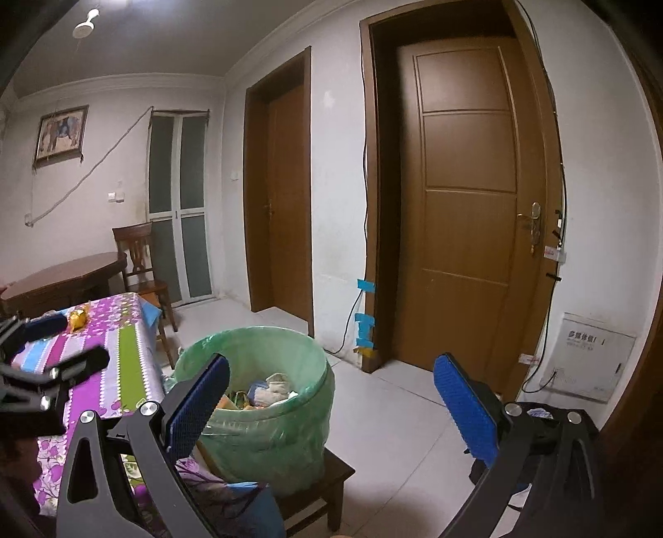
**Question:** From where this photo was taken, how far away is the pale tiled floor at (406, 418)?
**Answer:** 106.9 cm.

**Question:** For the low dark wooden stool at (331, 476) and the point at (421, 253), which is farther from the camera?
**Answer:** The point at (421, 253).

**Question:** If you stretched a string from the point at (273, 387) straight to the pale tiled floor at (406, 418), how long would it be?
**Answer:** 96.5 cm.

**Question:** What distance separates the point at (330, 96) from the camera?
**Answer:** 122.9 cm.

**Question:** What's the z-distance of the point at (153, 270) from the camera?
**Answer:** 199.5 cm.

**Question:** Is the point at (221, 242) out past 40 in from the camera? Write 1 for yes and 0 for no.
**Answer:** 1

